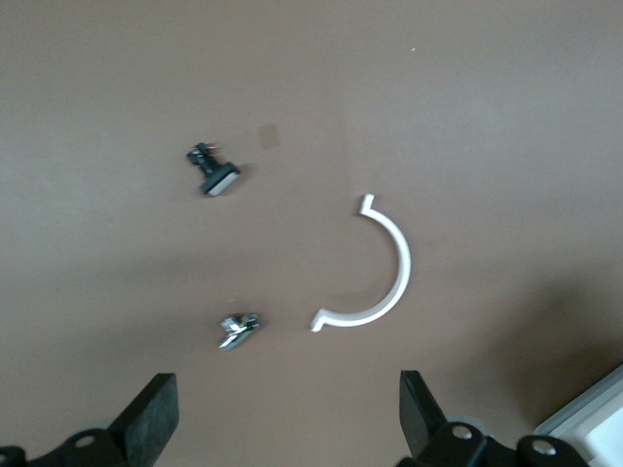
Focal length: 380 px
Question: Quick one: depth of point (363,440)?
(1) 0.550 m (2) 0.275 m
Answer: 1

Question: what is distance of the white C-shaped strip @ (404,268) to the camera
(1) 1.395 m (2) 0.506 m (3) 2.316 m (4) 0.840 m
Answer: 2

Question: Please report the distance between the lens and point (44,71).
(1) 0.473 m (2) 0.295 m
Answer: 1

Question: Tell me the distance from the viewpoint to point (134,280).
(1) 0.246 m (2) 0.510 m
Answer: 2

